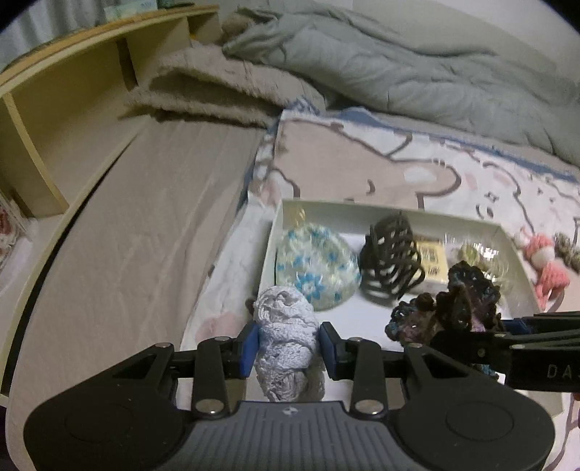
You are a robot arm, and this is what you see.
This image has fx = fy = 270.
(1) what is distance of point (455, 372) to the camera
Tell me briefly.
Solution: Close to 7cm.
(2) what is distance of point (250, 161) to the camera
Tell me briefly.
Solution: Close to 46cm.
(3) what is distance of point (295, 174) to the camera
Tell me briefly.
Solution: Close to 39cm.
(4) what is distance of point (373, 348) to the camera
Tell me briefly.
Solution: Close to 9cm.
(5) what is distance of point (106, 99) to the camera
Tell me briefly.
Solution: Close to 60cm.
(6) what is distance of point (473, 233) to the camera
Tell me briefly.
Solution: Close to 31cm.
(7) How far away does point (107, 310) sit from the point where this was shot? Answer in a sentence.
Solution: Point (107, 310) sits about 28cm away.
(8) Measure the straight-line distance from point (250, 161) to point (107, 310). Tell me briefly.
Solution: About 34cm.
